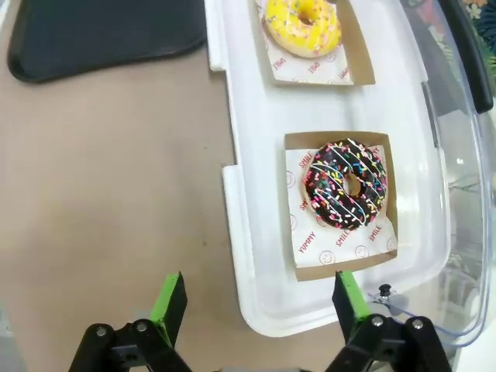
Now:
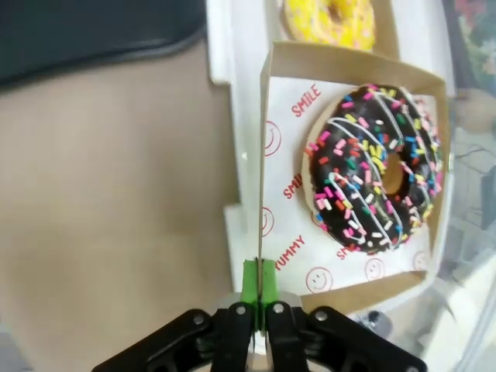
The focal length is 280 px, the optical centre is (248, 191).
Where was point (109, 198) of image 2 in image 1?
[123, 164]
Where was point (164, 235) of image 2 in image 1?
[169, 200]
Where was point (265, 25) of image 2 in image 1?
[252, 33]
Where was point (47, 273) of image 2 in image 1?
[57, 238]
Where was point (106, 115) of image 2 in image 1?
[127, 98]
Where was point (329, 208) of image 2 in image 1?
moved
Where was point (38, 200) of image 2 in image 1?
[61, 166]
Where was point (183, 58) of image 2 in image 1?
[189, 58]
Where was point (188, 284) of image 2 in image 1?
[190, 252]
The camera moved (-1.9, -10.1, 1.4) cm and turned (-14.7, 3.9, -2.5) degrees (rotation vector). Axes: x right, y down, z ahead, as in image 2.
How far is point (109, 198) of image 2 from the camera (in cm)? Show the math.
Match in image 1: (123, 164)
Lens distortion: too large to triangulate
Depth by eye ≈ 21.8 cm
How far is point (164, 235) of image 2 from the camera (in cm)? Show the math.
Match in image 1: (169, 200)
Lens distortion: small
Without the rotation = (169, 200) rotated by (14.7, -3.9, 2.5) degrees = (147, 122)
Disparity in y = 122 - 235 = -113 px
Pixels from centre = 122 - 191 = -69 px
Depth = (focal length · move down - pixels from centre · move ahead) / disparity = (280 · (-10.1) - (-69) · 1.4) / (-113) = (-2828 - (-96.6)) / (-113) = -2731.4 / (-113) = 24.2 cm
